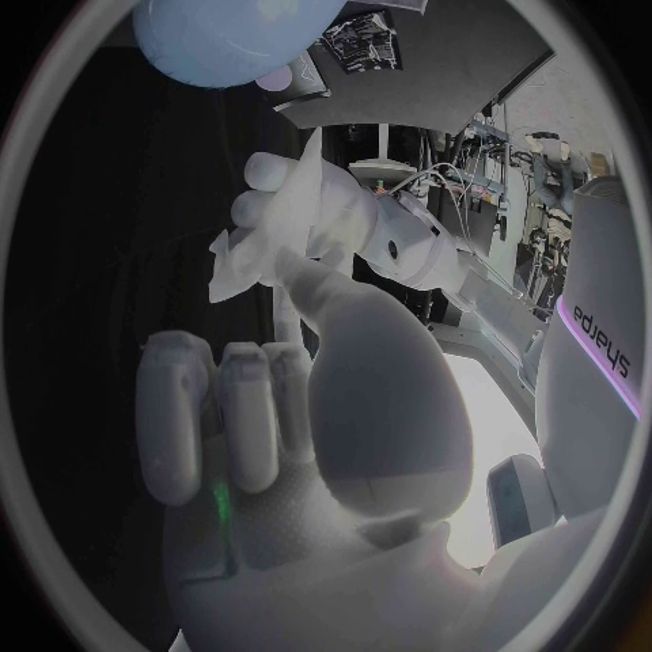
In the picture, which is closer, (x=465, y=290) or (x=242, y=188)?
(x=465, y=290)

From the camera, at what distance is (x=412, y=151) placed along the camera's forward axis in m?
1.26

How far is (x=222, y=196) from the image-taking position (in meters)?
0.63

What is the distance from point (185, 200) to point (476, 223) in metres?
1.69

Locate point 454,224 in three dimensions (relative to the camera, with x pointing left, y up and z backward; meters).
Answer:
(-0.962, 0.587, -1.037)

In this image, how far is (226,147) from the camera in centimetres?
57.1

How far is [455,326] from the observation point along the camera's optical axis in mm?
2559

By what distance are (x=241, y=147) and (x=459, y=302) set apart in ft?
3.22

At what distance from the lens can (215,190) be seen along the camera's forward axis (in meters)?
0.59

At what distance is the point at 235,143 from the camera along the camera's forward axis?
609mm

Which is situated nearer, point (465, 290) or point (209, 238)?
point (465, 290)

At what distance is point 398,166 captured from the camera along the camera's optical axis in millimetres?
1139

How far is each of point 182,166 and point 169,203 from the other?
11.9 cm

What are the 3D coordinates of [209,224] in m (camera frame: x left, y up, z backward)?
(0.440, 0.321, -0.601)

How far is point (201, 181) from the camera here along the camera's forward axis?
51.6 cm

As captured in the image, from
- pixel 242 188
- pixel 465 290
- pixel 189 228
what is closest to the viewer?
pixel 465 290

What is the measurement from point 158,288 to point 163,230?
0.15m

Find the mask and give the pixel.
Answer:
(242, 262)
